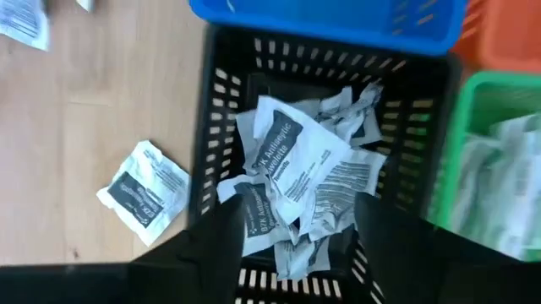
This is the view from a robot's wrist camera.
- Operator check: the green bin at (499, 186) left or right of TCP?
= right
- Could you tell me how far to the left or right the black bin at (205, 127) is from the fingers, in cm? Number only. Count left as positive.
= 4
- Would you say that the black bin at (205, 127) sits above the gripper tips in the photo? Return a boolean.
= True
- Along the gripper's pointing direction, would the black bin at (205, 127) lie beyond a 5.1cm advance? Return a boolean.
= False
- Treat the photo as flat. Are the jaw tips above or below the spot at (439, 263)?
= Above
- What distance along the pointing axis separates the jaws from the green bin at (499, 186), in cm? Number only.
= 3
